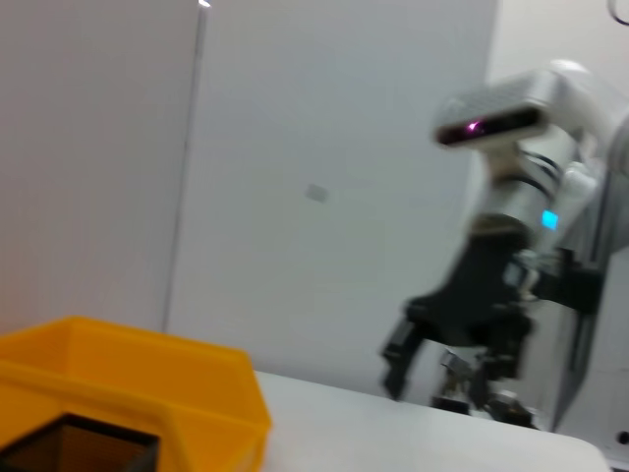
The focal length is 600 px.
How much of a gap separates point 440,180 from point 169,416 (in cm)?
54.5

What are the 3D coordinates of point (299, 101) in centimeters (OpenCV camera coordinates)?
(-1.2, -19.3, 84.4)

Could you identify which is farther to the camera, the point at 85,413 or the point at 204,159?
the point at 204,159

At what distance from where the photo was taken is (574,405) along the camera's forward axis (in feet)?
6.439

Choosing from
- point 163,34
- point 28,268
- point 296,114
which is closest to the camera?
point 28,268

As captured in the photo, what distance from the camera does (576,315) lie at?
2.004 meters

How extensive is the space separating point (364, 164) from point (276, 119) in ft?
0.459

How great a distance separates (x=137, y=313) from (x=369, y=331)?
1.056ft

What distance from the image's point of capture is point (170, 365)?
543mm

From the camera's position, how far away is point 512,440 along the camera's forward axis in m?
0.718

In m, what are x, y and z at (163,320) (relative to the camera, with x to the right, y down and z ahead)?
(-0.213, 0.121, 0.885)

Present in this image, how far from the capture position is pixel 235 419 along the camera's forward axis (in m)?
0.528

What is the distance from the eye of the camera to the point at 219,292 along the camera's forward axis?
34.73 inches

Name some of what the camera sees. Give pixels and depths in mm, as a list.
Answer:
- white table (393, 433): 691 mm

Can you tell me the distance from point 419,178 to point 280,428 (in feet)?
1.262

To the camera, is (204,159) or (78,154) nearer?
(78,154)

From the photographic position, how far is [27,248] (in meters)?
0.549

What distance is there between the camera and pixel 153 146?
2.490 ft
